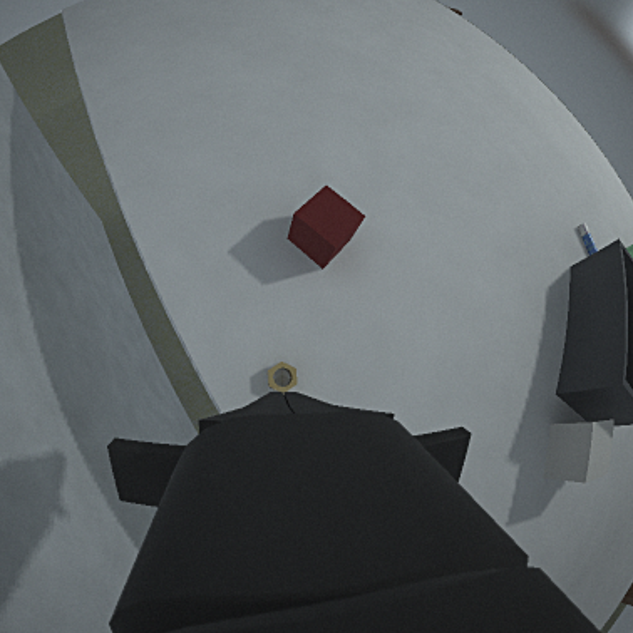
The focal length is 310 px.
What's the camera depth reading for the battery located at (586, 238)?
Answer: 29.2 cm
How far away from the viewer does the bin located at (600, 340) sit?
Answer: 20.1 cm
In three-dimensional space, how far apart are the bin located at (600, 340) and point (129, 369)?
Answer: 75.5 cm
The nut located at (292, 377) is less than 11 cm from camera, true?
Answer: nope
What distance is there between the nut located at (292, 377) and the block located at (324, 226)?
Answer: 8.9 cm
